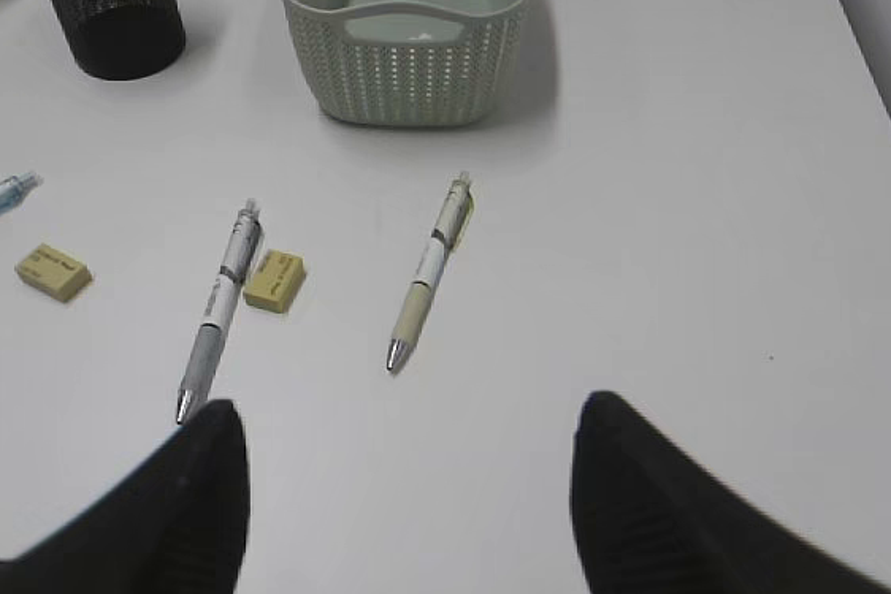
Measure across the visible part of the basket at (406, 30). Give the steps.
Real size: about 13.2 cm
Opposite edges: (292, 35), (519, 35)
Apparent size = 519 - 292 = 227 px
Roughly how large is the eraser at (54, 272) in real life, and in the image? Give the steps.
Real size: about 3.3 cm
Opposite edges: (27, 257), (81, 287)
Apparent size = sqrt((81 - 27)^2 + (287 - 257)^2) = 62 px
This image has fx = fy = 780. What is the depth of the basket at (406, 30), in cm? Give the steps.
Distance = focal length * real size / apparent size = 780 * 13.2 / 227 = 45.4 cm
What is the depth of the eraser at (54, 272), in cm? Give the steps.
Distance = focal length * real size / apparent size = 780 * 3.3 / 62 = 41.5 cm
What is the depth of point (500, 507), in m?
0.347
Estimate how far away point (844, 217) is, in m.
0.455
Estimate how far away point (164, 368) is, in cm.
39.1
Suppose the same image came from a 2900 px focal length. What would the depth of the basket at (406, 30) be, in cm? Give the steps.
Distance = focal length * real size / apparent size = 2900 * 13.2 / 227 = 168.6 cm
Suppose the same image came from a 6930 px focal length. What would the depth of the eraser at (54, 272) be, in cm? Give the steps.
Distance = focal length * real size / apparent size = 6930 * 3.3 / 62 = 368.9 cm
